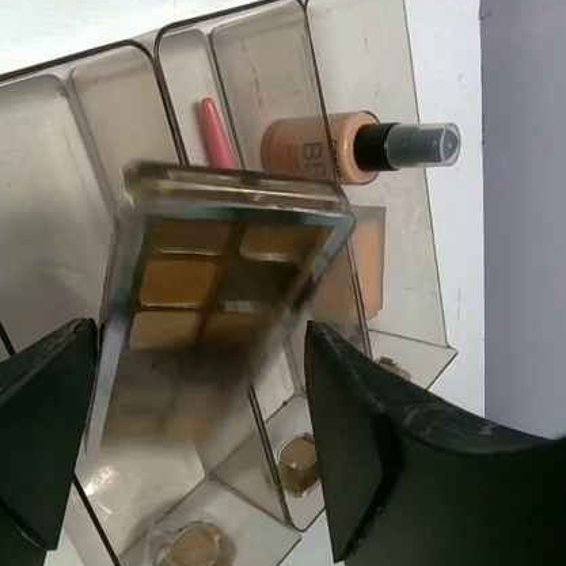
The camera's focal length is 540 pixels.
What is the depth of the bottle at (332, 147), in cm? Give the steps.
Physical size ≈ 9.9 cm
Endpoints: (262, 147), (459, 147)
Apparent size = 459 - 262 = 197 px
Depth = focal length × physical size / apparent size = 540 × 9.9 / 197 = 27.1 cm
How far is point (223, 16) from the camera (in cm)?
24.9
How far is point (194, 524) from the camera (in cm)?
25.9
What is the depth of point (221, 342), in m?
0.158
